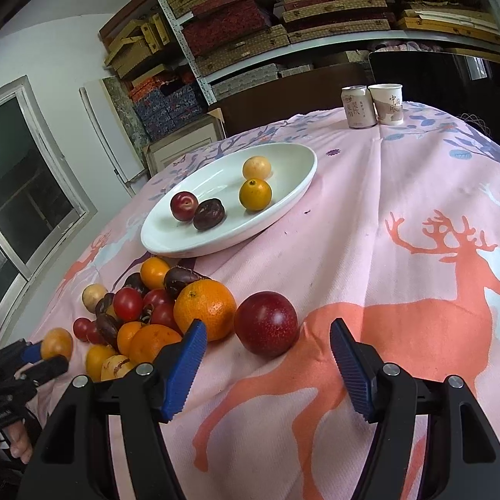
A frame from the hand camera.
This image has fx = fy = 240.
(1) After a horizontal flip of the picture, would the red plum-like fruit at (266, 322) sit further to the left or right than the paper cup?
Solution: right
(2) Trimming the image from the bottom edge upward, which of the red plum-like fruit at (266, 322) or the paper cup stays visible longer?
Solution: the paper cup
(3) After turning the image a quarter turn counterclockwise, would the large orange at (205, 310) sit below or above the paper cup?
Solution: below
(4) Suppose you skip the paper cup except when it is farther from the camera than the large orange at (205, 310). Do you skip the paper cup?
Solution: no
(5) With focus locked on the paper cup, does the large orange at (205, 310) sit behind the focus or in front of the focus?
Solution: in front of the focus
